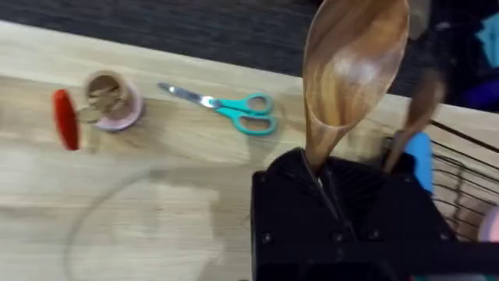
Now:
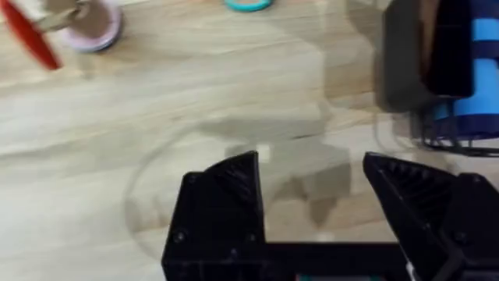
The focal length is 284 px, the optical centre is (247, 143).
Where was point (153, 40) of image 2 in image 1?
[163, 135]
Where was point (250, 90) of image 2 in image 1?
[233, 200]
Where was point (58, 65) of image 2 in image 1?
[77, 147]
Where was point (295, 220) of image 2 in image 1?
out of view
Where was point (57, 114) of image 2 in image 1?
[50, 177]
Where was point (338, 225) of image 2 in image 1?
out of view
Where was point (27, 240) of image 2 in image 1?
out of view
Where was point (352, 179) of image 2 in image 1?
out of view
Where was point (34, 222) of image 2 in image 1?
out of view
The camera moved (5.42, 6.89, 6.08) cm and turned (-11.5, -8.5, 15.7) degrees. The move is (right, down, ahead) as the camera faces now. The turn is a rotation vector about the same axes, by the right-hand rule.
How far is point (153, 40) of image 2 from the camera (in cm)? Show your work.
Match in image 1: (163, 135)
Lens distortion: small
Without the rotation = (163, 135) rotated by (11.5, 8.5, -15.7) degrees = (199, 96)
Disparity in y = 96 - 40 = 56 px
Pixels from centre = 96 - 143 = -47 px
Depth = (focal length * move down - pixels from centre * move ahead) / disparity = (284 * 6.89 - (-47) * 6.08) / 56 = (1956.76 - (-285.76)) / 56 = 2242.52 / 56 = 40.0 cm
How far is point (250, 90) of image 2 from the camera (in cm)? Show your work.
Match in image 1: (233, 200)
Lens distortion: small
Without the rotation = (233, 200) rotated by (11.5, 8.5, -15.7) degrees = (283, 139)
Disparity in y = 139 - 90 = 49 px
Pixels from centre = 139 - 143 = -4 px
Depth = (focal length * move down - pixels from centre * move ahead) / disparity = (284 * 6.89 - (-4) * 6.08) / 49 = (1956.76 - (-24.32)) / 49 = 1981.08 / 49 = 40.4 cm
